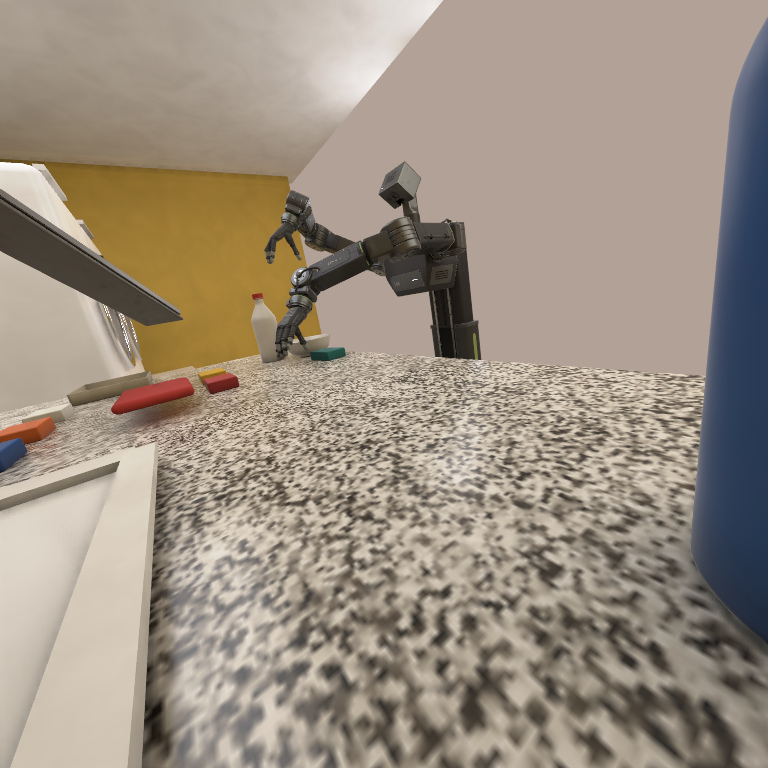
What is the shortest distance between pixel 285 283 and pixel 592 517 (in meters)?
5.200

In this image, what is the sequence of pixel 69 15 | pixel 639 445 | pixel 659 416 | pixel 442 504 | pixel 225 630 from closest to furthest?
pixel 225 630
pixel 442 504
pixel 639 445
pixel 659 416
pixel 69 15

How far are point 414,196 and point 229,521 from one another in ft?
4.122

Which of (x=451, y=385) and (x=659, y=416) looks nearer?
(x=659, y=416)

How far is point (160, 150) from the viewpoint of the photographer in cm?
348.8

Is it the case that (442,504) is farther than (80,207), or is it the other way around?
(80,207)

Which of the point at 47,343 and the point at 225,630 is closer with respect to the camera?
the point at 225,630

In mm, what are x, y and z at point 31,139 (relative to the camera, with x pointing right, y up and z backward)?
(-3279, 2274, -2961)

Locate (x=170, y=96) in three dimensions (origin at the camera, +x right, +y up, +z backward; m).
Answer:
(-1.831, 2.465, -2.730)

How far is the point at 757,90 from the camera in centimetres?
8.6

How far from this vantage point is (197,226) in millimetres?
4139

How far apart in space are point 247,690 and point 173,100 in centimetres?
412.4

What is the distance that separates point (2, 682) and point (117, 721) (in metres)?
0.079

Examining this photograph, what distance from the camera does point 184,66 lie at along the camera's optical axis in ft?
8.035

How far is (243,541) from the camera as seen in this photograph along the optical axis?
0.208 m

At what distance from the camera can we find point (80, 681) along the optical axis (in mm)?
115

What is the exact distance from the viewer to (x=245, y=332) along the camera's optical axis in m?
4.615

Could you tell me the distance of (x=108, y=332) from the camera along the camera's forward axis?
2057mm

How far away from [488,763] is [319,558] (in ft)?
0.368

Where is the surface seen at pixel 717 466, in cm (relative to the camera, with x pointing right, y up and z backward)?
(12.0, -3.0, -11.5)

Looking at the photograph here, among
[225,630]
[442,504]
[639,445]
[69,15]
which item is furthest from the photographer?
[69,15]

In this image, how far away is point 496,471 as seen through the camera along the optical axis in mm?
236

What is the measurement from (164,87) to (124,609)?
154.79 inches
